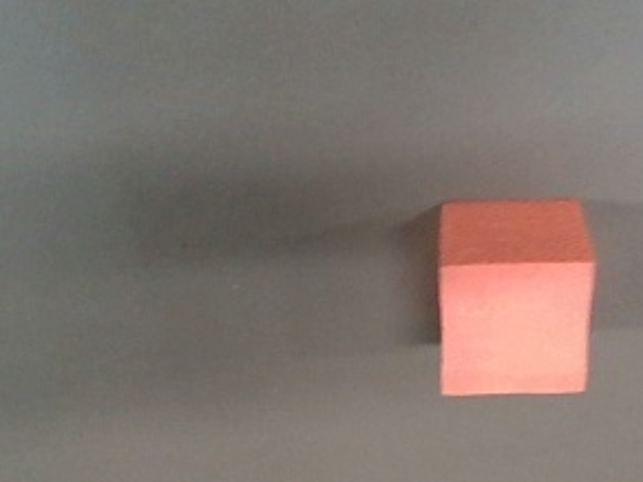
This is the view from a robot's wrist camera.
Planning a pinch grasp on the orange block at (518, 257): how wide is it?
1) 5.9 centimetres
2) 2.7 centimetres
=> 1) 5.9 centimetres
